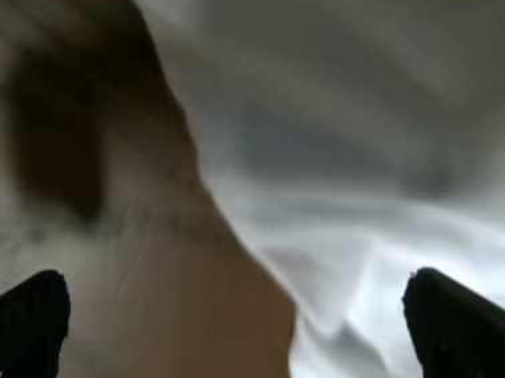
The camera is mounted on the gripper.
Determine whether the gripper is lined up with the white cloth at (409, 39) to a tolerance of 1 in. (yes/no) no
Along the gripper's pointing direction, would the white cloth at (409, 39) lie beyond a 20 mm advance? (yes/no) yes
